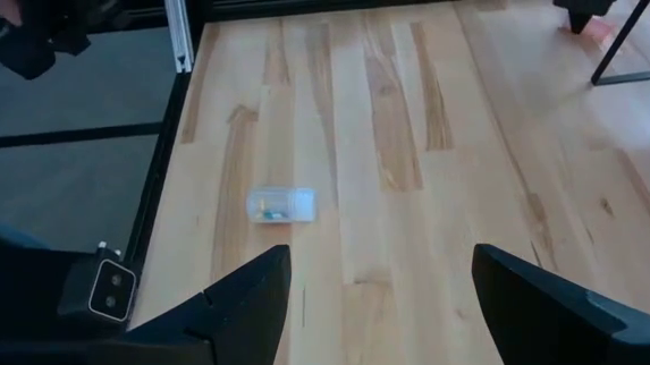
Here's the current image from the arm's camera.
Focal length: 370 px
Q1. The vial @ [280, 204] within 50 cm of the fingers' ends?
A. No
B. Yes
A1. B

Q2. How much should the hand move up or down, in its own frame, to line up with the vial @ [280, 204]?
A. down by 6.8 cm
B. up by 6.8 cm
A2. A

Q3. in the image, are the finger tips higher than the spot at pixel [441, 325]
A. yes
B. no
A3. A

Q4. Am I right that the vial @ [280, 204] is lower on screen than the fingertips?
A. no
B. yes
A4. A

